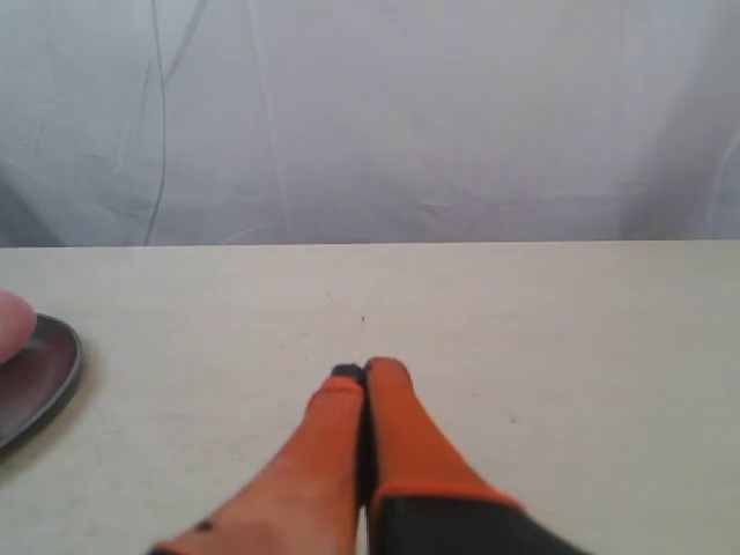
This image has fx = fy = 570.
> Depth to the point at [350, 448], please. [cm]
8.3 centimeters from the camera.
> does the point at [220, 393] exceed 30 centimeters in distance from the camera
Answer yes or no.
Yes.
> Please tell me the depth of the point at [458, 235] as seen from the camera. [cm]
80.6 centimeters, roughly.
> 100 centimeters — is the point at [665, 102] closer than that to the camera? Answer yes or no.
Yes.
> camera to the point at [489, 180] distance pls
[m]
About 0.754 meters.
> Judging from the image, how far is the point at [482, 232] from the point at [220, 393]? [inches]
Estimated: 18.2 inches.
